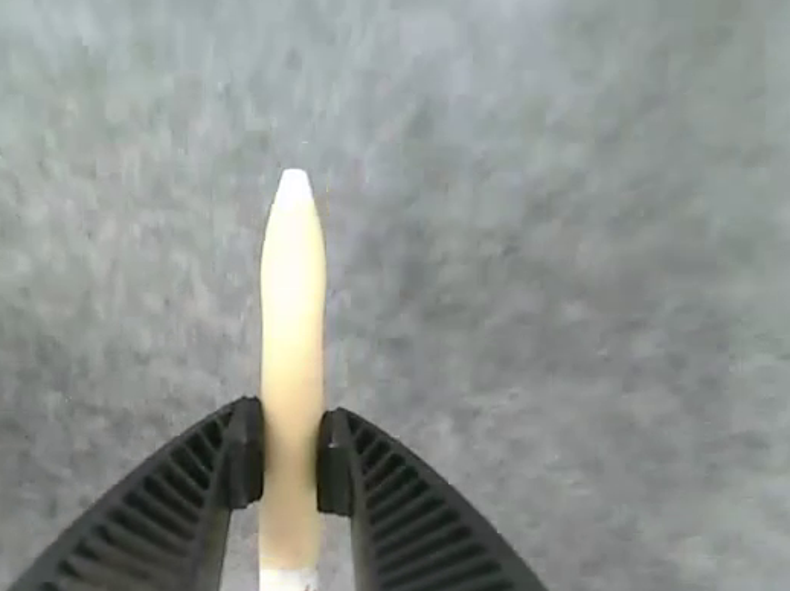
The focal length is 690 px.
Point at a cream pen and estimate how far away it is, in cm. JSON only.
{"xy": [293, 299], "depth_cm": 11.6}
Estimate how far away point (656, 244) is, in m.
0.186
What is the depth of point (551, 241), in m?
0.184
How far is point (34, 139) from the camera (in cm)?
17.0
